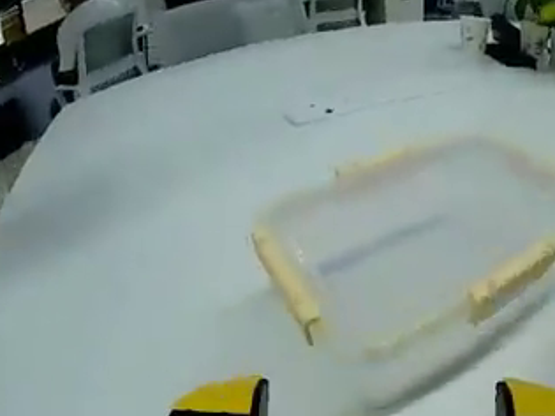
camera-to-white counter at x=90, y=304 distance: 273 millimeters
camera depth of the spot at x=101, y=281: 293 millimeters
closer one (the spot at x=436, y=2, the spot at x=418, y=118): The spot at x=418, y=118
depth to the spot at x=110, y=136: 575 millimeters
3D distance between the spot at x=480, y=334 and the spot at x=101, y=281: 292 millimeters
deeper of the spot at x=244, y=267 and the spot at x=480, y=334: The spot at x=244, y=267
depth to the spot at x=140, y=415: 190 millimeters
